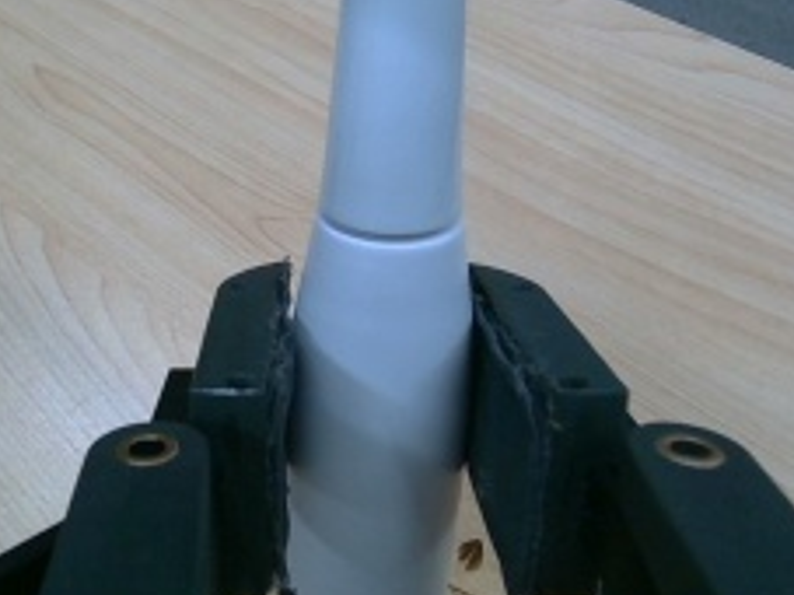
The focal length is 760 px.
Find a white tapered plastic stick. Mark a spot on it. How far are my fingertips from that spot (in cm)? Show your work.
Where the fingertips would meet: at (370, 323), depth ≈ 11.2 cm
White tapered plastic stick: at (386, 288), depth ≈ 8.3 cm
Forward = object depth - fingertip depth = 8.3 - 11.2 = -2.9 cm
Right of the fingertips ≈ -0.1 cm
Down from the fingertips ≈ -0.6 cm
Total distance = √(forward² + right² + down²) = √((-2.9)² + (-0.1)² + (-0.6)²) = 3.0 cm
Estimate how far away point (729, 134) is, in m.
0.281
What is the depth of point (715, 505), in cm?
6.2
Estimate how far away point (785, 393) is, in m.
0.223
